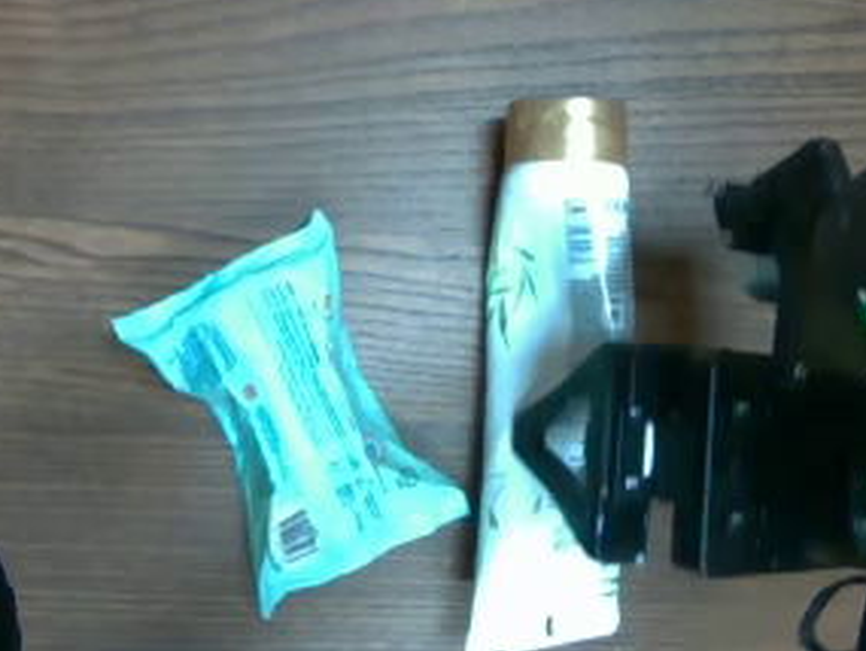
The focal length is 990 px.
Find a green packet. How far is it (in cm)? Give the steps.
Location: (247, 339)
Edges: (219, 270), (369, 559)
Apparent size = sqrt((369 - 219)**2 + (559 - 270)**2) = 326 px
True size ~ 11.9 cm
Distance from the camera = focal length * true size / apparent size = 990 * 11.9 / 326 = 36.1 cm
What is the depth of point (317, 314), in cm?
35.8
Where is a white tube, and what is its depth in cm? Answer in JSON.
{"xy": [557, 263], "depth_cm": 36.7}
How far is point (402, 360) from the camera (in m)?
0.39
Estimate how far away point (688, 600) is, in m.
0.41
